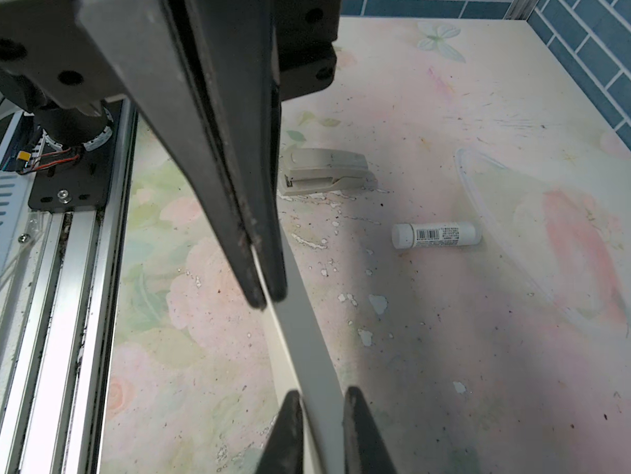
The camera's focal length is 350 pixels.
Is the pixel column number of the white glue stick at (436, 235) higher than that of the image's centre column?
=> Yes.
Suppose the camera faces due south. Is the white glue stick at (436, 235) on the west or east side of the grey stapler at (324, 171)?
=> West.
